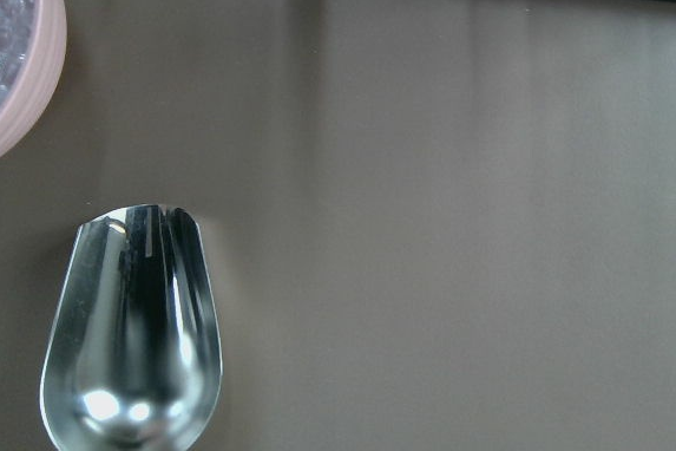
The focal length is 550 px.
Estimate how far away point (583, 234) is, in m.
0.360
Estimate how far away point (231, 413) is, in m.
0.332
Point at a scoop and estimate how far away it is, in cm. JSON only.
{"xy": [129, 338], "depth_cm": 30.7}
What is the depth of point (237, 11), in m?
0.353
